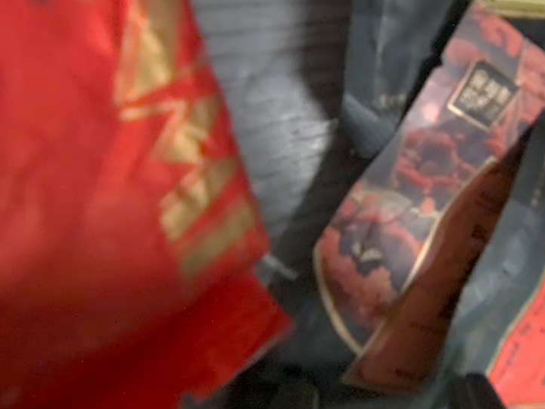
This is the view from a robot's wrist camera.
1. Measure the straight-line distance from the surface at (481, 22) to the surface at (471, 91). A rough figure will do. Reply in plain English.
Measured point to point, the surface at (481, 22) and the surface at (471, 91) are 10 millimetres apart.
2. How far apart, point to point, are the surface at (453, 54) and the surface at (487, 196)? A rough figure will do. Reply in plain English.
Taking depth into account, the surface at (453, 54) and the surface at (487, 196) are 25 millimetres apart.
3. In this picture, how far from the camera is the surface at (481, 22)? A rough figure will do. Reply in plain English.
The z-distance from the camera to the surface at (481, 22) is 71 millimetres.
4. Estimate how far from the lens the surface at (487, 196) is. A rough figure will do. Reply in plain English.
The depth of the surface at (487, 196) is 84 millimetres.
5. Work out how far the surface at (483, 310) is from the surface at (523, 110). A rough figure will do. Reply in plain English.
The surface at (483, 310) and the surface at (523, 110) sit about 34 millimetres from each other.
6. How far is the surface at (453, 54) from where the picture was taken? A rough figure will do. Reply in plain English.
The surface at (453, 54) is at a depth of 73 millimetres.
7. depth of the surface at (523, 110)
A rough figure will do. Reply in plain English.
From where the picture was taken, the surface at (523, 110) is about 79 millimetres away.
